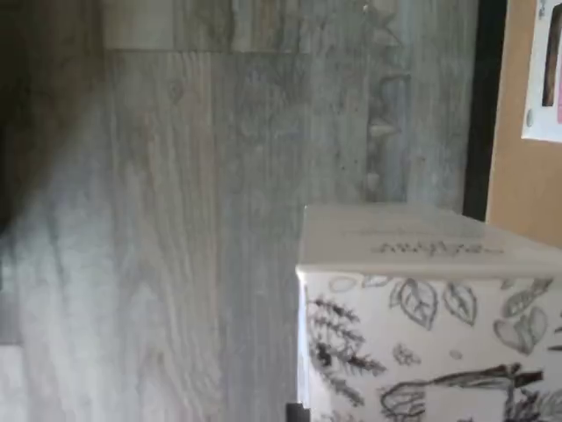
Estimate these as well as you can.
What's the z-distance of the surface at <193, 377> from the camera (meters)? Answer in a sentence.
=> The range from the camera to the surface at <193, 377> is 0.542 meters.
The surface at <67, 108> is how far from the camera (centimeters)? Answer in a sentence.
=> The range from the camera to the surface at <67, 108> is 48.4 centimeters.
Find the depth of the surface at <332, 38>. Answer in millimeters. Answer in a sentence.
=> The surface at <332, 38> sits 478 millimeters from the camera.
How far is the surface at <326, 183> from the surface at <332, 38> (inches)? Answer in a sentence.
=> The direct distance between the surface at <326, 183> and the surface at <332, 38> works out to 5.1 inches.
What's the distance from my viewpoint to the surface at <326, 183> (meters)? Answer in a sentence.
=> The surface at <326, 183> has a depth from the camera of 0.504 meters.
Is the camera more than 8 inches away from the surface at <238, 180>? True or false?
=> True.
